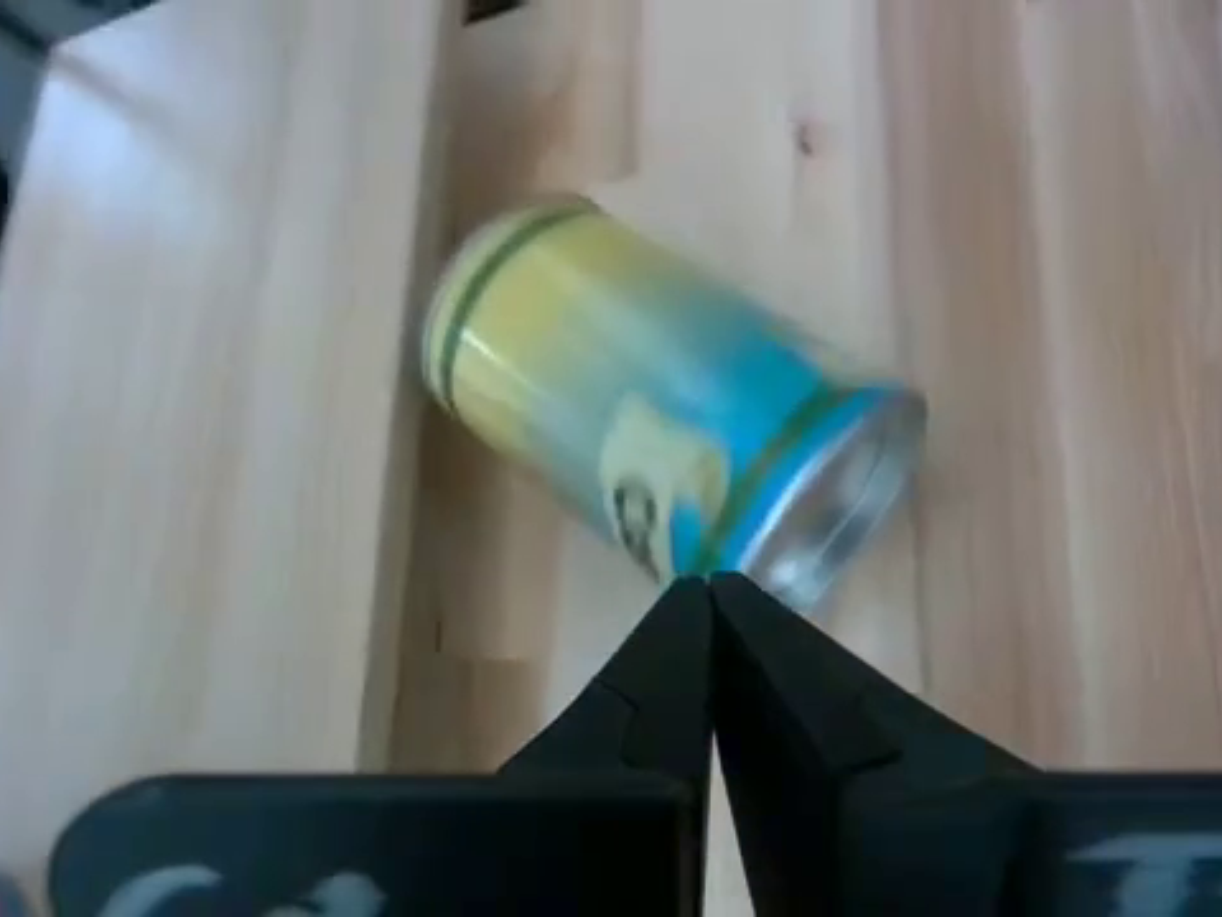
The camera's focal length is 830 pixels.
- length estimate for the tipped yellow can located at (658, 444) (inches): 5
